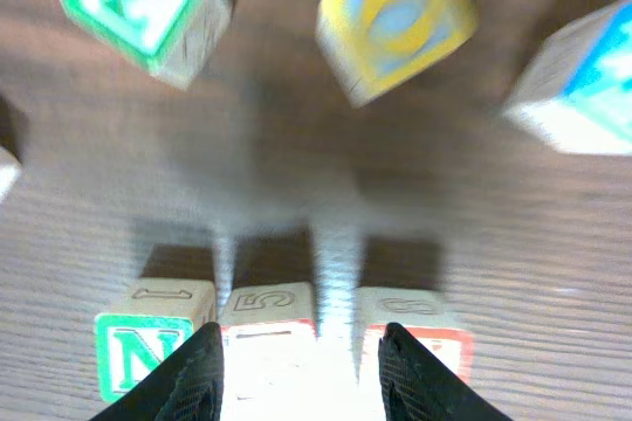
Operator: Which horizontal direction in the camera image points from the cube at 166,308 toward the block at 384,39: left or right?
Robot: right
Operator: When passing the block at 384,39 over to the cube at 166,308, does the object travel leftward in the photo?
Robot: yes
